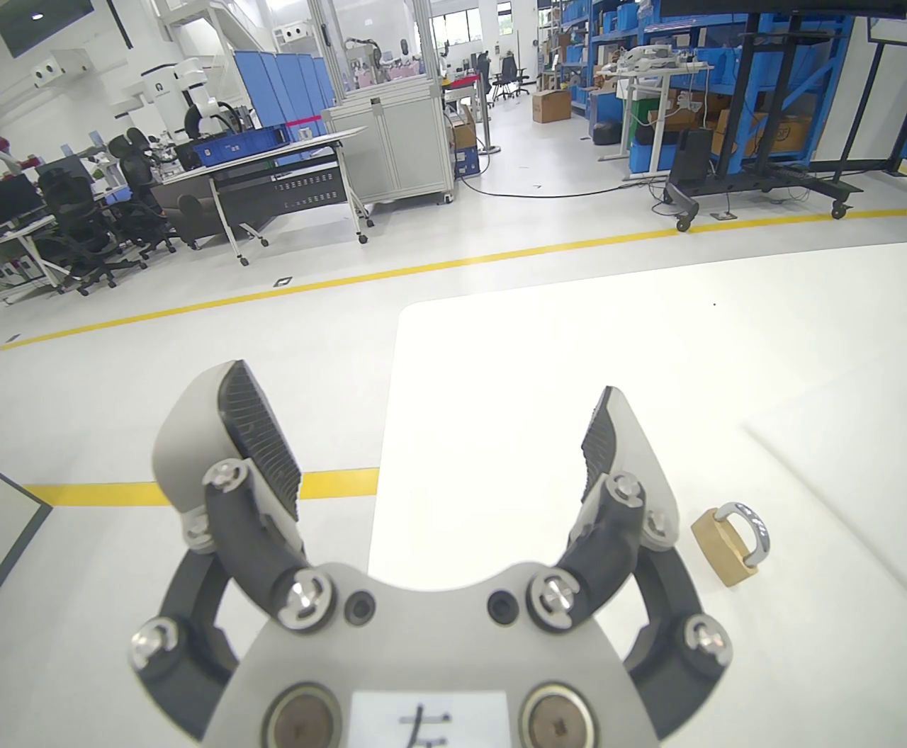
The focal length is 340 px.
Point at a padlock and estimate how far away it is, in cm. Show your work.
Location: (719, 541)
Opposite edges: (706, 556), (764, 523)
Size in the image = sqrt((764 - 706)^2 + (556 - 523)^2) = 67 px
Actual size ≈ 4.5 cm
Distance from the camera = focal length * actual size / size in the image = 340 * 4.5 / 67 = 22.8 cm
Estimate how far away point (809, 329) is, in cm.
36.3
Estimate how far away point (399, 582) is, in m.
0.261
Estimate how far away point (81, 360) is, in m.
2.328
